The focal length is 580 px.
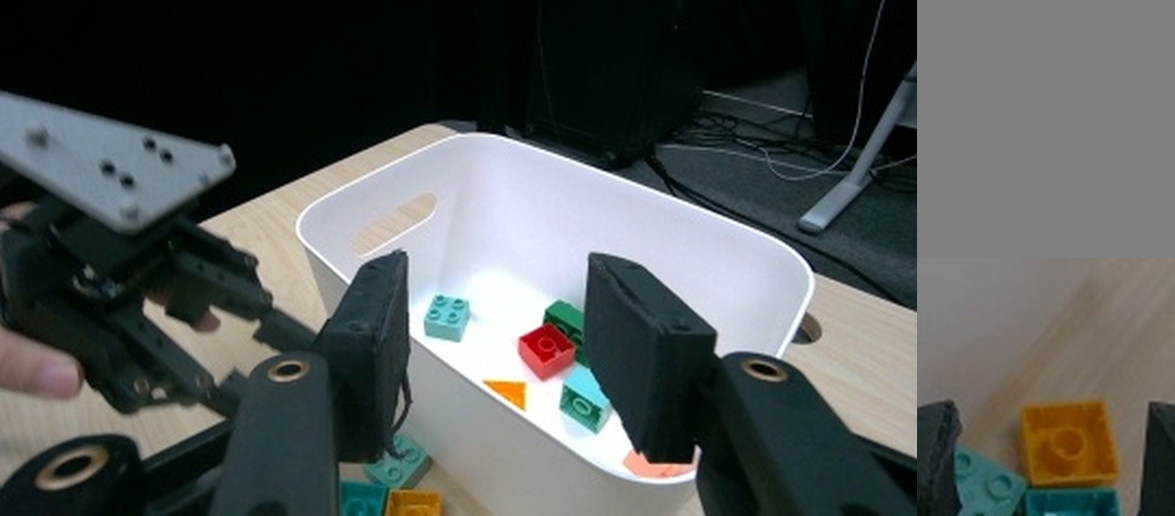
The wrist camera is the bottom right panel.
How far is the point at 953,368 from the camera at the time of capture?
0.576 feet

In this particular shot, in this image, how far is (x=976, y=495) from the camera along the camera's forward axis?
196mm

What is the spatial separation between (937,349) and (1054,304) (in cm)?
9.8

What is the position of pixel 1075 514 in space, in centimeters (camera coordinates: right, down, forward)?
(1.0, 4.6, 20.5)

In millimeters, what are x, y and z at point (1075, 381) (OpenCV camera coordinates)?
(12, -2, 250)

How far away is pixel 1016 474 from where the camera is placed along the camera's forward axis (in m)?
0.202

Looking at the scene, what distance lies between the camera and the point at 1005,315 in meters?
0.194

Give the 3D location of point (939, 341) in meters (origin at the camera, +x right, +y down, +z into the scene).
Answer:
(-0.028, -0.012, 0.152)

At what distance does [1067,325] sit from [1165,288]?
2.14 inches

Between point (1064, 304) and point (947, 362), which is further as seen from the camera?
point (1064, 304)

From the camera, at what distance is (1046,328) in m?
0.255

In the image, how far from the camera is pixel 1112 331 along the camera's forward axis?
26.7 cm

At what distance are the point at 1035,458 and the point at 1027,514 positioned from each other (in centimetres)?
2.5

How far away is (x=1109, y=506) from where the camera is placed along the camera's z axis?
201 millimetres

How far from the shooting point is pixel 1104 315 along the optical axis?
0.271m

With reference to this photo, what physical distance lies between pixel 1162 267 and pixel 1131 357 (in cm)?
5.9

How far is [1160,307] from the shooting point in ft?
0.912

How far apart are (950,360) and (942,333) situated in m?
0.023

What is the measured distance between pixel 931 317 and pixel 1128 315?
0.507 feet
